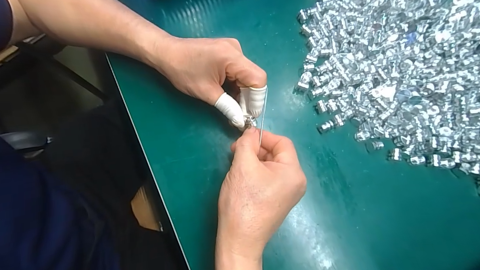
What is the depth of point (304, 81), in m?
0.29
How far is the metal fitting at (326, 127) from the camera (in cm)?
28.3
